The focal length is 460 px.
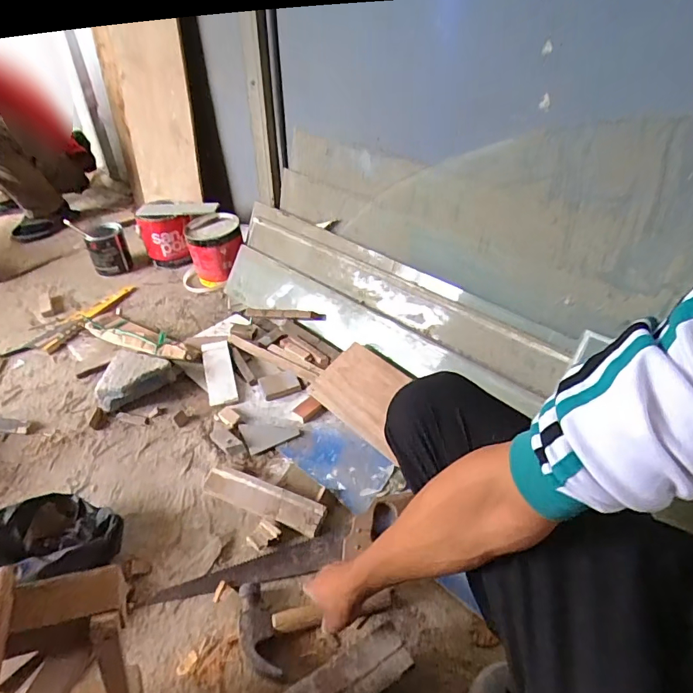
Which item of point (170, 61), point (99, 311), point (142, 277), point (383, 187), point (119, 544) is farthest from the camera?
point (142, 277)

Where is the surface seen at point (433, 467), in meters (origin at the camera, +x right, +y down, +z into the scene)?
(0.093, 0.130, 0.496)

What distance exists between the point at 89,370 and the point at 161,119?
0.675 meters

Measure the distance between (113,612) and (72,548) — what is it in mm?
372

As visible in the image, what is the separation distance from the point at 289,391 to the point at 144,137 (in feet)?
3.063

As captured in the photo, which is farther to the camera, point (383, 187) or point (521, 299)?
point (383, 187)

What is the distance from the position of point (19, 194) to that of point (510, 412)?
1618 millimetres

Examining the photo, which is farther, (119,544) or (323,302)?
(323,302)

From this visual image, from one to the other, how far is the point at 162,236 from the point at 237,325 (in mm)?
390

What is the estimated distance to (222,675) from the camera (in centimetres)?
60.9

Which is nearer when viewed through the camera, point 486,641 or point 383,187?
point 486,641

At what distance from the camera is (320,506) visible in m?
0.754

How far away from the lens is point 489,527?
37.6cm

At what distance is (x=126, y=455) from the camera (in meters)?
0.877

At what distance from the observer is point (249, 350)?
41.63 inches

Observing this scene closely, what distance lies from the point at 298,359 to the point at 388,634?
1.885ft

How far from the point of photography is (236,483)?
2.583 feet

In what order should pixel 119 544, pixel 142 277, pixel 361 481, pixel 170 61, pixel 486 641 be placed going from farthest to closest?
pixel 142 277, pixel 170 61, pixel 361 481, pixel 119 544, pixel 486 641

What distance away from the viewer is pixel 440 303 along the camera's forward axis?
36.71 inches

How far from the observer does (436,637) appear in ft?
2.095

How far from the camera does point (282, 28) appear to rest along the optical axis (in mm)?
1030

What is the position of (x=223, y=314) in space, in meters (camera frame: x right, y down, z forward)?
(-0.319, -0.084, 1.202)

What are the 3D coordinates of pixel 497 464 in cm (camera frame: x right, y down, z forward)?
(12.1, 9.4, 37.0)
